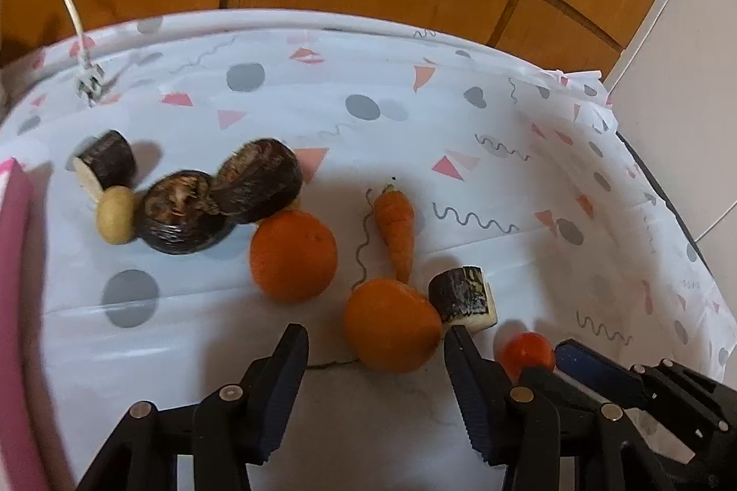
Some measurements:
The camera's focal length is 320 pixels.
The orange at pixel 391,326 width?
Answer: 4.0 centimeters
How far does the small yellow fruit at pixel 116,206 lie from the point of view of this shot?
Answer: 11.4 centimeters
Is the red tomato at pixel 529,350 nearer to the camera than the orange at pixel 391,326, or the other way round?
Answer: the orange
